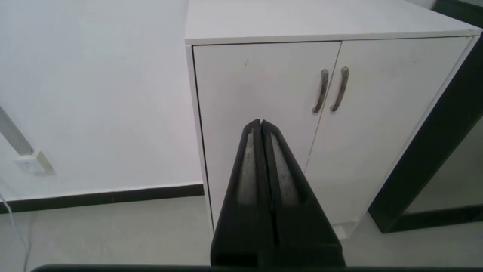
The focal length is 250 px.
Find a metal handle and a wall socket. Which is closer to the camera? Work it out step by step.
Metal handle: at (344, 71), depth ≈ 37.0 cm
Wall socket: at (34, 165), depth ≈ 70.4 cm
Depths: 37.0 < 70.4
Answer: metal handle
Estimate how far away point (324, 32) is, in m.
0.330
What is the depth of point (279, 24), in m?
0.347
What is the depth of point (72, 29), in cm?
50.5
